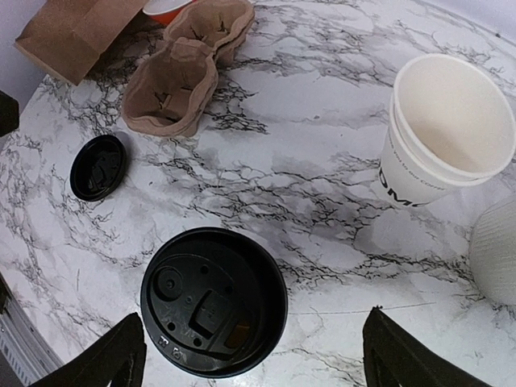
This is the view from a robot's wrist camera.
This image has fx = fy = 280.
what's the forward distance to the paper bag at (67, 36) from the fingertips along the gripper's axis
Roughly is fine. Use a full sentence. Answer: The forward distance from the fingertips along the gripper's axis to the paper bag at (67, 36) is 28 cm.
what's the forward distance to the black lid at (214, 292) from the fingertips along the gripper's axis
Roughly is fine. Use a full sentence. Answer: The forward distance from the fingertips along the gripper's axis to the black lid at (214, 292) is 4 cm.
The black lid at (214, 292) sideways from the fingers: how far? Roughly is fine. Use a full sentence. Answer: Measured sideways from the fingers, the position of the black lid at (214, 292) is 2 cm to the left.
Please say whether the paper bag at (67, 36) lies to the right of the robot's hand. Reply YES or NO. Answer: NO
